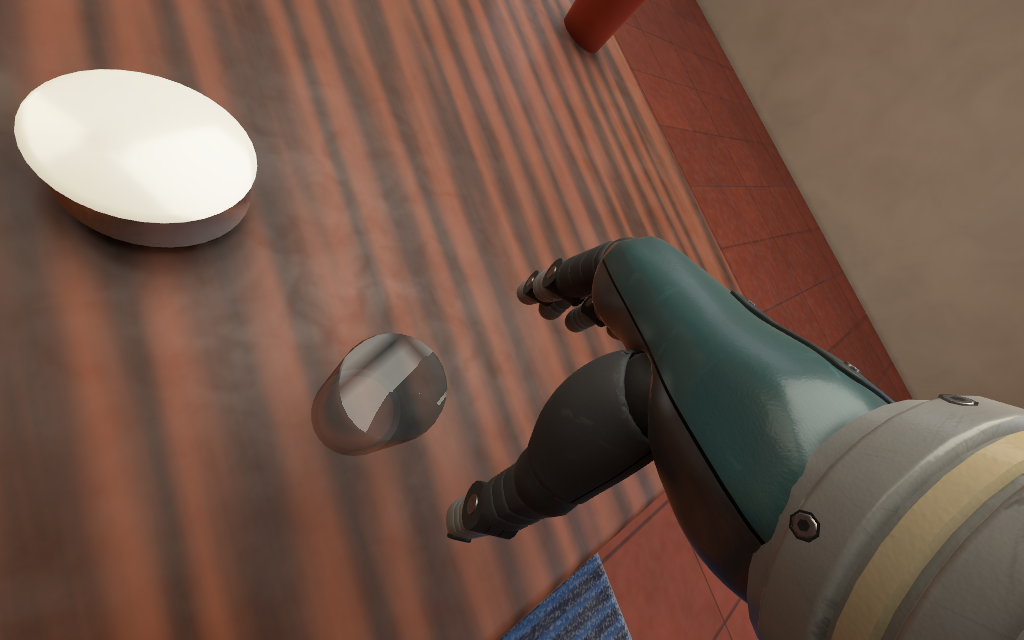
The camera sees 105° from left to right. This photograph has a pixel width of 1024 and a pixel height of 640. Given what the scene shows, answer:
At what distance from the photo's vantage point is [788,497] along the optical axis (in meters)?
0.061

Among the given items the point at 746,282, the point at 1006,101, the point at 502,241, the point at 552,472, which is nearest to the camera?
the point at 552,472

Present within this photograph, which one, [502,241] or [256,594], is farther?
[502,241]

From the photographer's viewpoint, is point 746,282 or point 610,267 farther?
point 746,282

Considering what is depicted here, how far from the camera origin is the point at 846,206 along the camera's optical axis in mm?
3565

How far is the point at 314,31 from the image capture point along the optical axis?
37.5cm

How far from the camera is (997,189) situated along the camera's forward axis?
2907 millimetres

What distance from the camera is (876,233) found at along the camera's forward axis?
345.1 centimetres

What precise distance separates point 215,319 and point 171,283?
3.3 centimetres

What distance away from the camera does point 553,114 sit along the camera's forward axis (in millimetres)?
549

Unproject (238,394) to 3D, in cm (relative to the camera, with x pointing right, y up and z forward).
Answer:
(-17.0, -4.6, 24.7)

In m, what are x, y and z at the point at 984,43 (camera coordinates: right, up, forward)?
(3.348, 1.959, 2.819)

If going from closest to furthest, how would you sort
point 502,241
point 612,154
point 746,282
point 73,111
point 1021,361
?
point 73,111, point 502,241, point 612,154, point 746,282, point 1021,361

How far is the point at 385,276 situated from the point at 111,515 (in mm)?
210

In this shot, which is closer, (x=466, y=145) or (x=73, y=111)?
(x=73, y=111)

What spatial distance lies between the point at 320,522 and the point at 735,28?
5289 millimetres

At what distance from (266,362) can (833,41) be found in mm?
4925

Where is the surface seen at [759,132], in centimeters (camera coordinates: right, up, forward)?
(233.7, 177.0, 375.7)

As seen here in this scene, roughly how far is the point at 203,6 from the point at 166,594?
41.9 centimetres

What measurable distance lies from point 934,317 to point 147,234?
15.744 feet

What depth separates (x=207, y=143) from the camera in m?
0.250

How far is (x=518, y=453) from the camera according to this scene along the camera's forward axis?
0.339m

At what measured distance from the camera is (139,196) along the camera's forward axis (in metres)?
0.221
